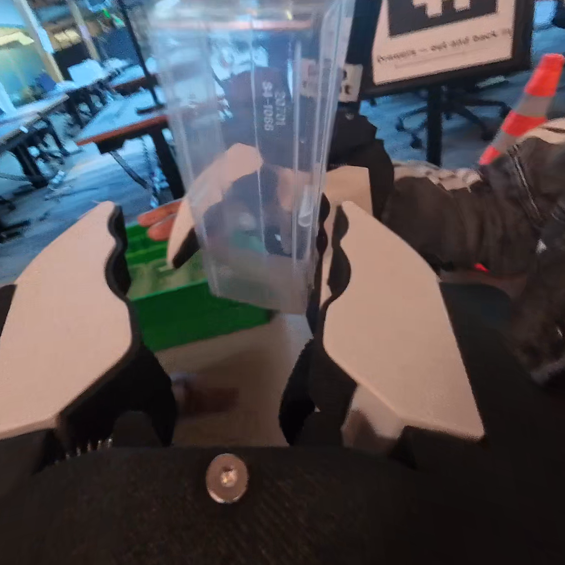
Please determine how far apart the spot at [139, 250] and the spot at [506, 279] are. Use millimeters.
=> Best guess: 514 millimeters.
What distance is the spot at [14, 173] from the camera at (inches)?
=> It's roughly 144.4 inches from the lens.
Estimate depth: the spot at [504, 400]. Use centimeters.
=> Approximately 7.3 centimeters.
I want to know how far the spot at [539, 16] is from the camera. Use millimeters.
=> I'd say 3787 millimeters.
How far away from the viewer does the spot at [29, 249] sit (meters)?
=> 2.491 meters or so.
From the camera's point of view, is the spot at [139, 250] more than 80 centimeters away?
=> no
